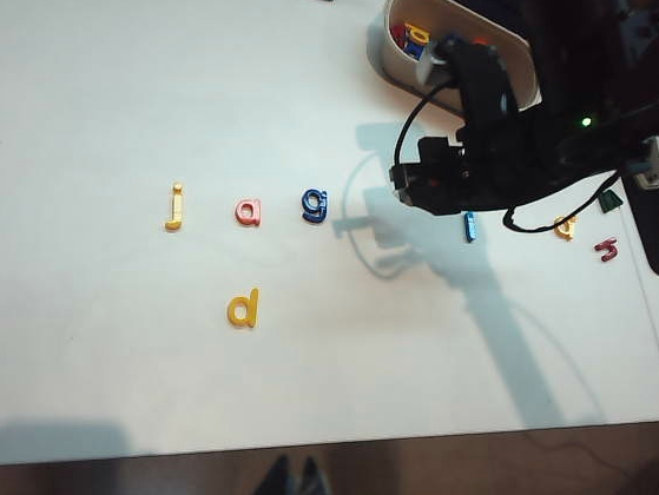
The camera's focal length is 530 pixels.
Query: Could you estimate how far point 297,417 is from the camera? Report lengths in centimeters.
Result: 41.8 centimeters
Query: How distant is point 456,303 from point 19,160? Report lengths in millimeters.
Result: 390 millimeters
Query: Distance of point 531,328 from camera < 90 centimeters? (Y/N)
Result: Y
